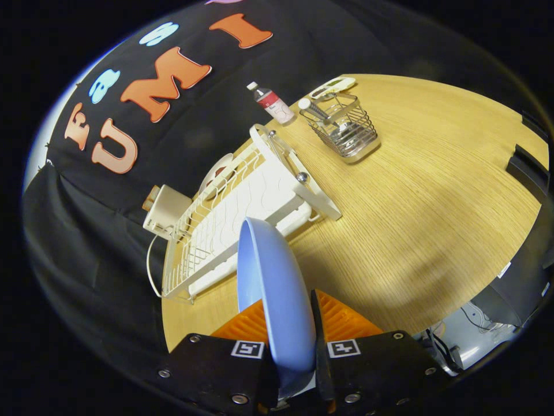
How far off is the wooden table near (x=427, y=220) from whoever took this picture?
~0.155 m
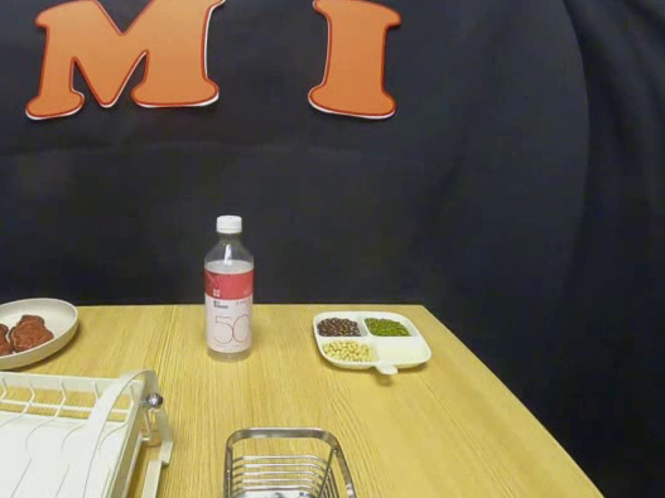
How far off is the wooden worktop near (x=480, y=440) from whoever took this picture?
~0.352 m
